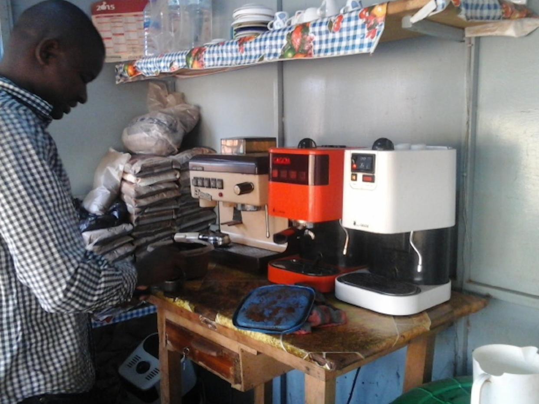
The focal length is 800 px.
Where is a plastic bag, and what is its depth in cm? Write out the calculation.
Location: (160, 123)
Edges: (133, 152), (184, 100)
Size in the image = √((184 - 133)² + (152 - 100)²) = 73 px
Physical size ≈ 22.2 cm
Distance from the camera = focal length × physical size / size in the image = 800 × 22.2 / 73 = 243.3 cm
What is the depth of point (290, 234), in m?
1.858
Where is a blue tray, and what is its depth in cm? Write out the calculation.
Location: (275, 308)
Edges: (232, 319), (313, 299)
Size in the image = √((313 - 232)² + (319 - 299)²) = 83 px
Physical size ≈ 16.3 cm
Distance from the camera = focal length × physical size / size in the image = 800 × 16.3 / 83 = 157.1 cm
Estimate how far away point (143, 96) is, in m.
2.656
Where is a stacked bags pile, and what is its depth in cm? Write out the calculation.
Location: (149, 182)
Edges: (124, 258), (176, 93)
Size in the image = √((176 - 124)² + (258 - 93)²) = 173 px
Physical size ≈ 50.8 cm
Distance from the camera = focal length × physical size / size in the image = 800 × 50.8 / 173 = 234.9 cm
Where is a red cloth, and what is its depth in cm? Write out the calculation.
Location: (322, 315)
Edges: (294, 332), (338, 308)
Size in the image = √((338 - 294)² + (332 - 308)²) = 50 px
Physical size ≈ 9.9 cm
Distance from the camera = focal length × physical size / size in the image = 800 × 9.9 / 50 = 158.4 cm
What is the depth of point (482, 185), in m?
1.726
